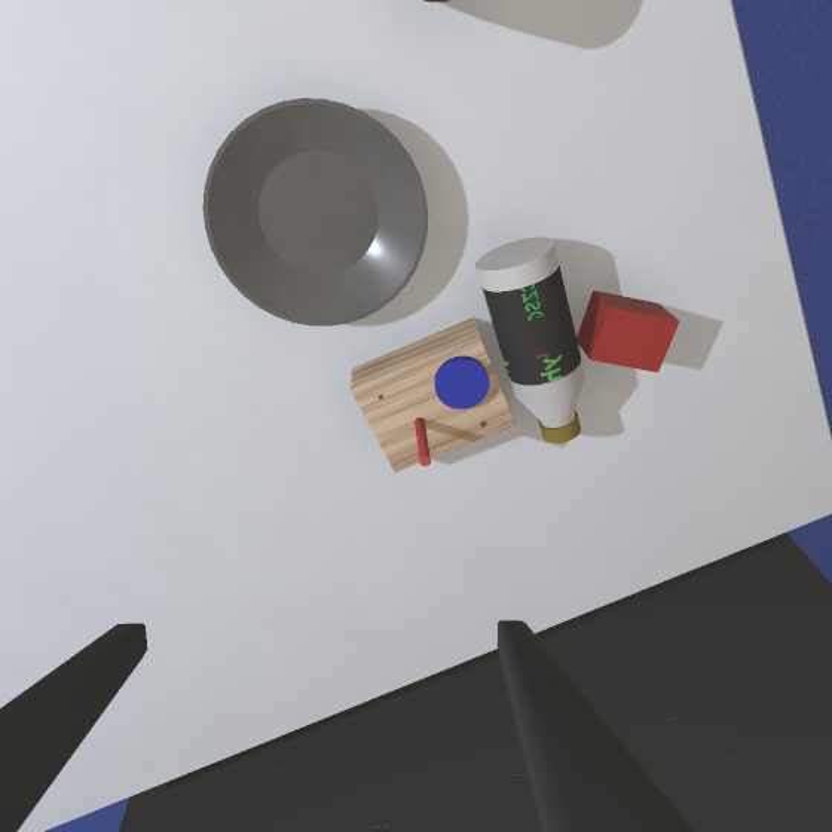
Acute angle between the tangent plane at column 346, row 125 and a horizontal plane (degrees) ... 38
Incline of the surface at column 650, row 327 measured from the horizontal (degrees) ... 0
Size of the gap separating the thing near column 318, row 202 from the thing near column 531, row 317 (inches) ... 1.4
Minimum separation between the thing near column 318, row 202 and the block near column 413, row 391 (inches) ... 1.6
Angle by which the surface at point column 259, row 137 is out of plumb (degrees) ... 52
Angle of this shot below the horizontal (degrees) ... 62
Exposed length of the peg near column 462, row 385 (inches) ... 0.3
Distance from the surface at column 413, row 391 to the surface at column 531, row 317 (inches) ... 3.9
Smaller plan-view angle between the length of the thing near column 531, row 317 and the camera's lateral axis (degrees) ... 71
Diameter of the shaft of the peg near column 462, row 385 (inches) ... 1.5
